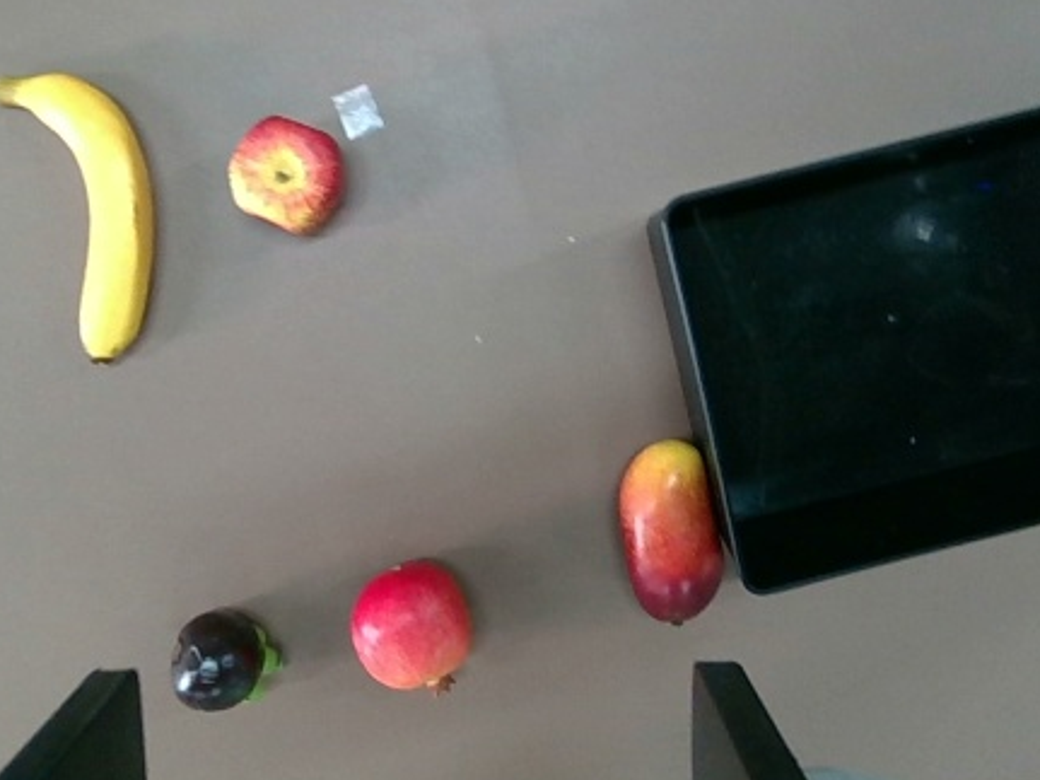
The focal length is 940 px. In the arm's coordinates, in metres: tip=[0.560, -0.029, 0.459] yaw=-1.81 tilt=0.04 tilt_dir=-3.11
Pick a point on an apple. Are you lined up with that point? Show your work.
Apple: at (283, 172)
Going straight down, the gripper lands at: (460, 340)
Gap right in the image ≈ -0.103 m
Gap up in the image ≈ 0.110 m
Image right, in the arm's axes = (cos(yaw), sin(yaw)) = (cos(-1.81), sin(-1.81)) = (-0.237, -0.972)
Image up, in the arm's axes = (-sin(yaw), cos(yaw)) = (0.972, -0.237)
Move = gap right × image right + gap up × image up = -0.103 × (-0.237, -0.972) + 0.110 × (0.972, -0.237) = (0.131, 0.074) m
Goal = tip + move = (0.560, -0.029) + (0.131, 0.074) = (0.691, 0.045) m
Length of the move = √(0.131² + 0.074²) = 0.150 m
Lined up (within 0.02 m)? 0.150 ≥ 0.02, so no
